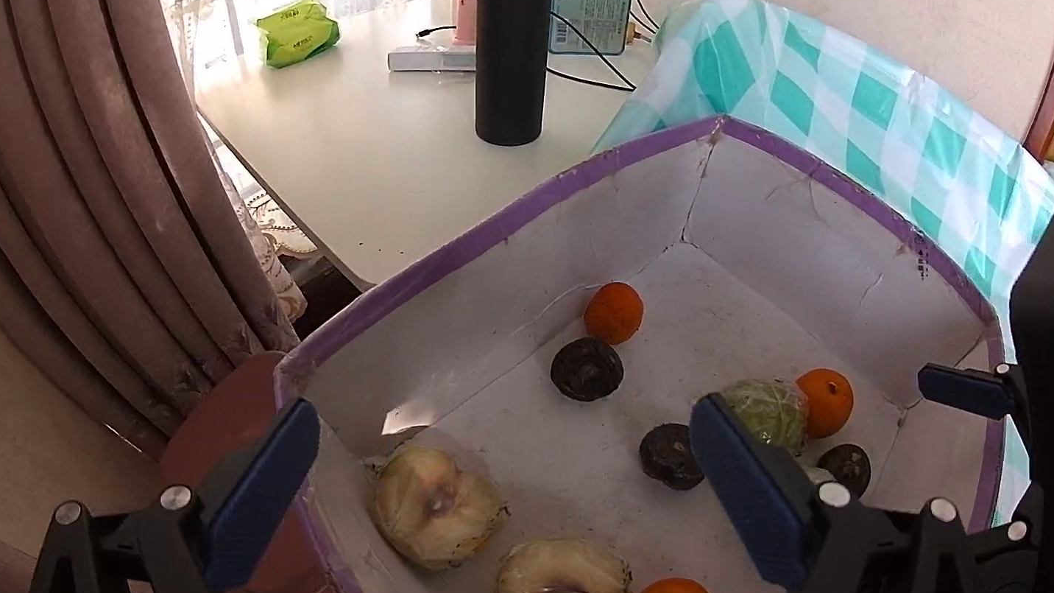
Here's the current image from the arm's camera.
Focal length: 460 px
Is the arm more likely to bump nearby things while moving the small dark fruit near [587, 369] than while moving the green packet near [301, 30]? No.
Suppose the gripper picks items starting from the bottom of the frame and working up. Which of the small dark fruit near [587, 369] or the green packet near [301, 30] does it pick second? The green packet.
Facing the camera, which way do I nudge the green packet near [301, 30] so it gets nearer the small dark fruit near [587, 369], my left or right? Left.
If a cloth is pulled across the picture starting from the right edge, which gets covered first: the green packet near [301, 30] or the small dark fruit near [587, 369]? The small dark fruit.
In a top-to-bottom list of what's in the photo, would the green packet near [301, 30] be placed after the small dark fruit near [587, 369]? No.
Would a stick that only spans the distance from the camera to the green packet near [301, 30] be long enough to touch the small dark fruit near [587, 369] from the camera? Yes.
